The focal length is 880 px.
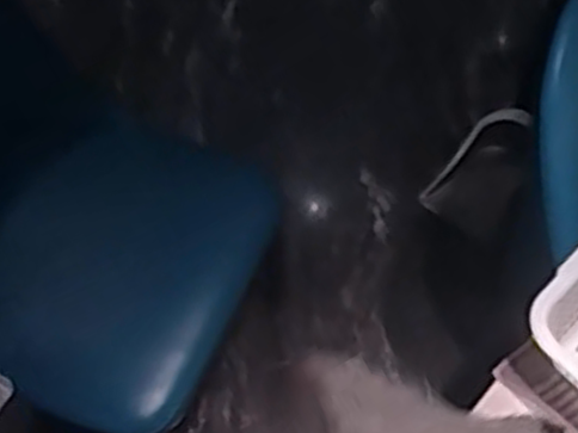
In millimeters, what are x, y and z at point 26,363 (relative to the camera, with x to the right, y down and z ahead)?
(-371, 208, 1260)

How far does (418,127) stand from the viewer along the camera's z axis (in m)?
1.940

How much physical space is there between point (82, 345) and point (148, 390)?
0.498 feet

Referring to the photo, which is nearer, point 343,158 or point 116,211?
point 116,211

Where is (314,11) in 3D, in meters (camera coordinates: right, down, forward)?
(0.059, -0.465, 2.015)

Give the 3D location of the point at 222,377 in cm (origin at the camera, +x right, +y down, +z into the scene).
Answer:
(-12.2, 29.6, 162.0)

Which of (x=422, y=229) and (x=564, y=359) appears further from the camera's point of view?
(x=422, y=229)

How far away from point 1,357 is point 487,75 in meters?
1.207

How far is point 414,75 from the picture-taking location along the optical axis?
1.993m

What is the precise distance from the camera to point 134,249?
133.5 cm

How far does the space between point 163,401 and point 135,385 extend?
4.4 centimetres

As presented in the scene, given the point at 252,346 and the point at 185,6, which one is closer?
the point at 252,346

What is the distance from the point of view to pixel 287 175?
1.856 meters

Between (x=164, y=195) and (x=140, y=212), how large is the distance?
0.048 meters

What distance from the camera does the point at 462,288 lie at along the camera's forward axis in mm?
1759

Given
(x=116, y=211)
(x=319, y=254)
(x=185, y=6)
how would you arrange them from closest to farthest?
(x=116, y=211), (x=319, y=254), (x=185, y=6)

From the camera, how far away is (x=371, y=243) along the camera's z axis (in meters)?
1.786

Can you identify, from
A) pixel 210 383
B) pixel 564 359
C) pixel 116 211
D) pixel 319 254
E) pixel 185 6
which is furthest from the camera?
pixel 185 6

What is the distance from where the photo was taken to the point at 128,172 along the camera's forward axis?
138.6 centimetres

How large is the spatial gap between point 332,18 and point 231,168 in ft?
2.668

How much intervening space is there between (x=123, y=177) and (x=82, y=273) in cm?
16.4

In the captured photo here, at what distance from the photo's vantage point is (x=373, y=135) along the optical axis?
1.961 meters

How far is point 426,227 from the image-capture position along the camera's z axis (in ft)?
5.880
